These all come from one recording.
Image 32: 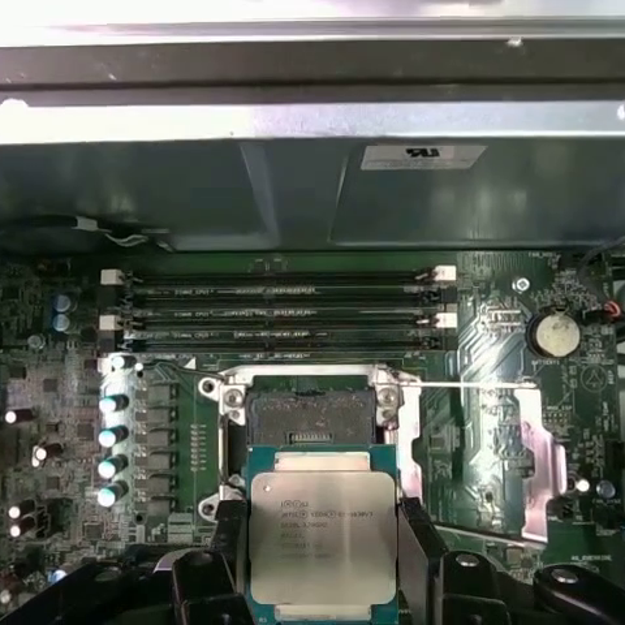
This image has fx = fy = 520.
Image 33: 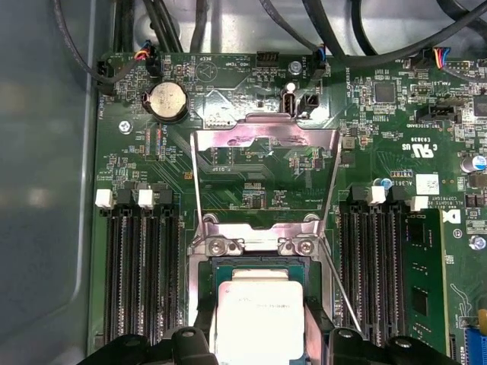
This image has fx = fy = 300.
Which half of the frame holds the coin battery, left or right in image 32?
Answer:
right
